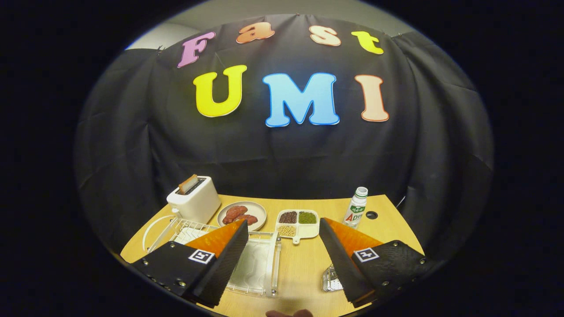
Let me know the depth of the white toaster @ (193, 200).
The depth of the white toaster @ (193, 200) is 41.2 centimeters.
Tell me the distance between the small bottle @ (356, 207) and the white plate @ (256, 211).
The straight-line distance between the small bottle @ (356, 207) and the white plate @ (256, 211) is 38.2 centimeters.
Length of the straight line joining the white toaster @ (193, 200) and the wooden table @ (304, 268)?
The straight-line distance between the white toaster @ (193, 200) and the wooden table @ (304, 268) is 43.2 centimeters.
What's the depth of the wooden table @ (304, 268) in this frame?
From the lens, the wooden table @ (304, 268) is about 29.4 centimeters away.
In terms of distance from the camera, does the small bottle @ (356, 207) exceed the white plate @ (256, 211)?
no
Compute the depth of the point at (316, 75) in camera coordinates.
The point at (316, 75) is at a depth of 51.6 centimeters.
Is the point at (330, 162) nearer to the point the photo was taken from than the point at (200, 178)?
no
Tell which is farther away: the point at (323, 178) or the point at (268, 218).
From the camera's viewpoint, the farther of the point at (323, 178) and the point at (268, 218) is the point at (323, 178).
